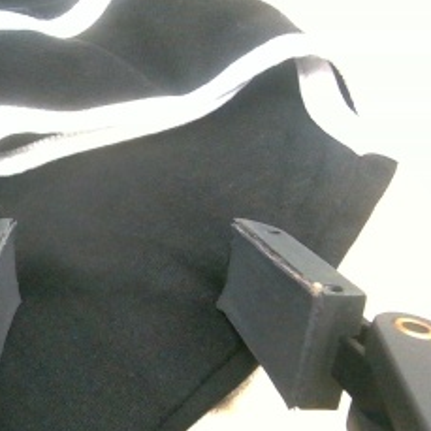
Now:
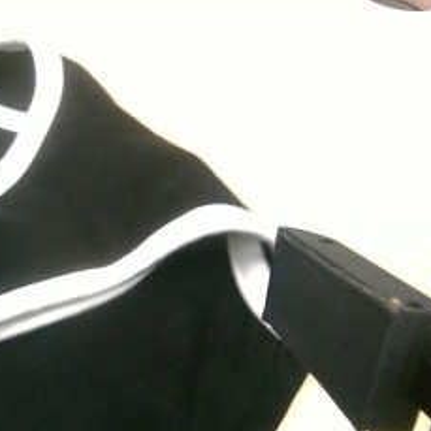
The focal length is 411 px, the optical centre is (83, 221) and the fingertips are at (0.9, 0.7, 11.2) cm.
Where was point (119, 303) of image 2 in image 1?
[200, 125]
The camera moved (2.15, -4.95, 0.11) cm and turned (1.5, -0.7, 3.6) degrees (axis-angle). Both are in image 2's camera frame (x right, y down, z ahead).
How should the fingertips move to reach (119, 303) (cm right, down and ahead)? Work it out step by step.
In image 1: (200, 125)
Lens distortion: small
With the camera's turn undone = (200, 125) rotated by (-1.5, 0.7, -3.6) degrees = (199, 129)
Shift in y = 129 − 303 = -174 px
Pixels from centre = 129 − 221 = -92 px
Depth = (focal length × move down − pixels from centre × move ahead) / shift = (411 × (-4.95) − (-92) × 0.11) / (-174) = (-2034.45 − (-10.12)) / (-174) = -2024.33 / (-174) = 11.6 cm
Right of the camera = (x − centre x) × depth / focal length = (119 − 83) × 11.6 / 411 = 1.0 cm
Down from the camera = (y − centre y) × depth / focal length = (303 − 221) × 11.6 / 411 = 2.3 cm
From the fingertips = (right, down, depth) − fingertips = (1.0, 2.3, 11.6) − (0.9, 0.7, 11.2) = (0.1, 1.6, 0.4) cm
Between the fingers? maybe
